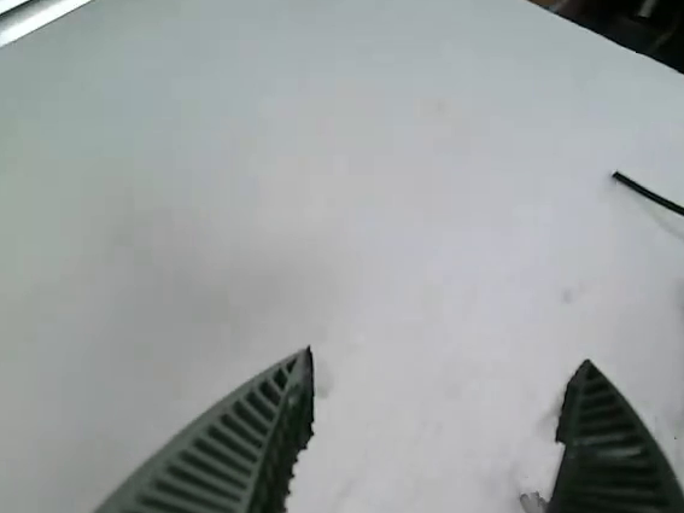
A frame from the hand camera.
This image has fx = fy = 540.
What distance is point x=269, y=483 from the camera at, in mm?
92 millimeters
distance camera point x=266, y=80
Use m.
0.391 meters
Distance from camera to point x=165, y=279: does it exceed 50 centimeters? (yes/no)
No
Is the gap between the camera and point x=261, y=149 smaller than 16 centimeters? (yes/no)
No
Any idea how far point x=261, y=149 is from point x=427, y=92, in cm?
12.5 centimeters
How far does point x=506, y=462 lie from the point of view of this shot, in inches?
10.0 inches
